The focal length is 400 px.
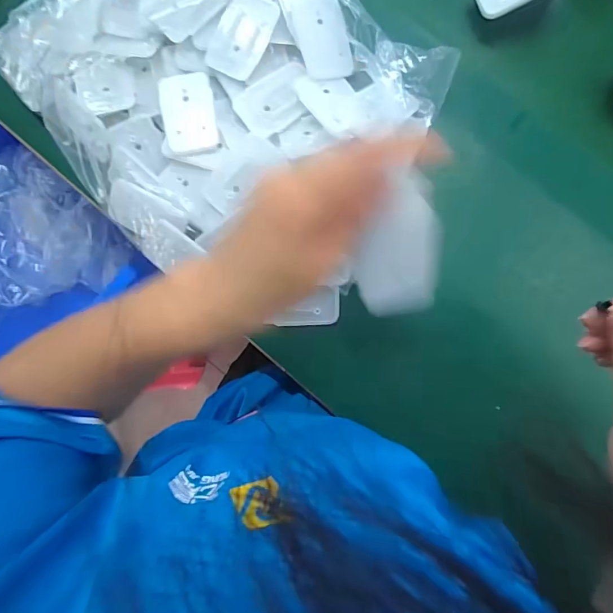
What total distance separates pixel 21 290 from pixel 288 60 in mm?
513

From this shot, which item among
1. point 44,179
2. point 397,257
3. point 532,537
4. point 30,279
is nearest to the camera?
point 397,257

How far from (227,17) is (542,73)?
0.881ft

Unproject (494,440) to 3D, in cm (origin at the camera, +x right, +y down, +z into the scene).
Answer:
(14.8, 10.4, 31.8)

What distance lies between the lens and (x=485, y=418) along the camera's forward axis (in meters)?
0.323

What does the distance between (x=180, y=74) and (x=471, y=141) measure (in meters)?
0.252

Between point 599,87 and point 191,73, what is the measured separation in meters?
0.338

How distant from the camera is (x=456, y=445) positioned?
1.054ft

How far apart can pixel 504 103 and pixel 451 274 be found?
0.150m

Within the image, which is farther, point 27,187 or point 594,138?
point 27,187

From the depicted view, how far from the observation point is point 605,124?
0.313m

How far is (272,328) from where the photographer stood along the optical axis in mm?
340

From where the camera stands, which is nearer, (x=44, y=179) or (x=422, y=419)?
(x=422, y=419)

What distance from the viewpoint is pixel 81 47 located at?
0.319 m

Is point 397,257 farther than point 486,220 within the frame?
No

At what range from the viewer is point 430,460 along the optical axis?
12.65 inches

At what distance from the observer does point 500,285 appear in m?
0.330

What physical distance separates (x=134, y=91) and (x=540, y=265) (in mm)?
377

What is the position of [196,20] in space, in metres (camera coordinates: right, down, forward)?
(-0.092, -0.242, 0.324)

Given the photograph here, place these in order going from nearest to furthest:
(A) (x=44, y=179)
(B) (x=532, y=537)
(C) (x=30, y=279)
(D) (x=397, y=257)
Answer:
1. (D) (x=397, y=257)
2. (B) (x=532, y=537)
3. (A) (x=44, y=179)
4. (C) (x=30, y=279)

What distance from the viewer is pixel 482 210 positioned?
0.327 m

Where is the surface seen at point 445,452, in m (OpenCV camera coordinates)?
(0.110, 0.114, 0.321)

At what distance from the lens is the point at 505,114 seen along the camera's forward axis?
322 millimetres
